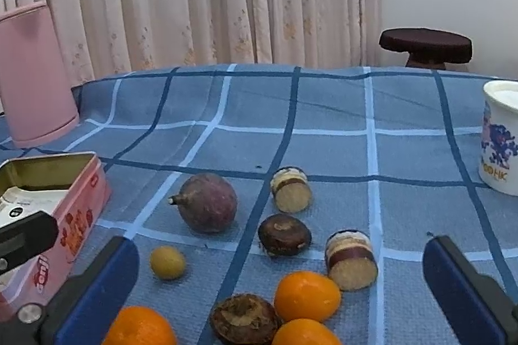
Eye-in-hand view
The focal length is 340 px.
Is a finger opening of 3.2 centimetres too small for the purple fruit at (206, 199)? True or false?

true

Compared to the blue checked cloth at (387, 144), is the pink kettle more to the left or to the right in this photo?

left

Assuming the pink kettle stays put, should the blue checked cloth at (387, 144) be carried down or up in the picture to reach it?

up

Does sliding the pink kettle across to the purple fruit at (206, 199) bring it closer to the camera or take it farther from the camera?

closer

